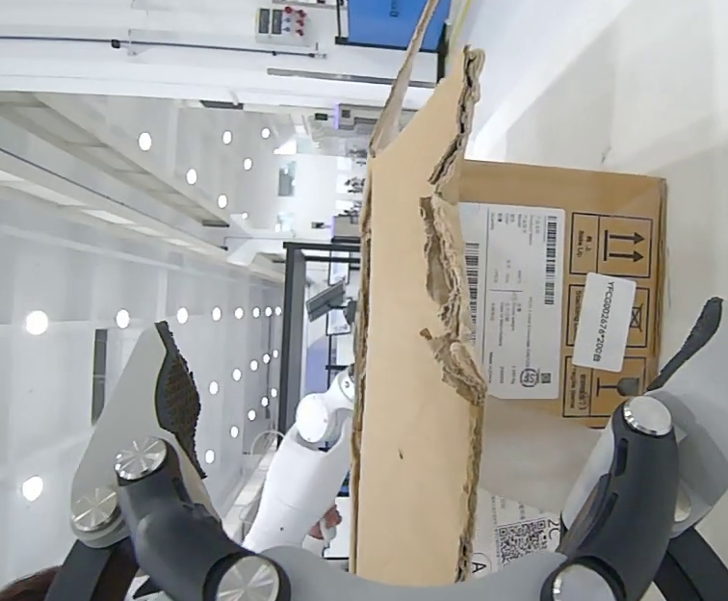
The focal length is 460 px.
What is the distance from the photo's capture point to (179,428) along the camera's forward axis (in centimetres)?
10.2

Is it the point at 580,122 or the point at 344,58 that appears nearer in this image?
the point at 580,122

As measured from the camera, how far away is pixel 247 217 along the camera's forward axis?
235.42 inches

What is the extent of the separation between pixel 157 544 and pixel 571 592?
0.188 ft

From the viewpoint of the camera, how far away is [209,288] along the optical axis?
6.30 metres

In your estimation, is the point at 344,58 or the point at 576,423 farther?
the point at 344,58

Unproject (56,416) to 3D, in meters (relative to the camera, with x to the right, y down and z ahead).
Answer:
(-2.828, 1.061, 4.634)

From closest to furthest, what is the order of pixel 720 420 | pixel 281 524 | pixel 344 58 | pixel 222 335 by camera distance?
pixel 720 420, pixel 281 524, pixel 344 58, pixel 222 335

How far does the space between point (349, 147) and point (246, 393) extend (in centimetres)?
349.6

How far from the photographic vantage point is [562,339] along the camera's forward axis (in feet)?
0.73

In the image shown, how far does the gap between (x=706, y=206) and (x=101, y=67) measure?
4.39 m

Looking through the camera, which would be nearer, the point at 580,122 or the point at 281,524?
the point at 580,122

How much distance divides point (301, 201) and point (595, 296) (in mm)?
5656

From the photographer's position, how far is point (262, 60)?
158.01 inches

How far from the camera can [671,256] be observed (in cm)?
21.6

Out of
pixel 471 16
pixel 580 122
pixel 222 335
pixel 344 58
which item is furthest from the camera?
pixel 222 335

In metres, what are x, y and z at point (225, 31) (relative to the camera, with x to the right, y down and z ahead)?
(-1.160, -2.187, 3.811)

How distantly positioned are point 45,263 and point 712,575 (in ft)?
17.52

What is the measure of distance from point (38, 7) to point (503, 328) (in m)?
4.44

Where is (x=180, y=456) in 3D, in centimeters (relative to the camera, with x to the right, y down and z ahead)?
(-3.3, 2.8, 8.9)

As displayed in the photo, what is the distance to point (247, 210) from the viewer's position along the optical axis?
597.0cm

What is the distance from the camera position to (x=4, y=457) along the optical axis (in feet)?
13.66

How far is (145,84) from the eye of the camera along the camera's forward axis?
382.2cm
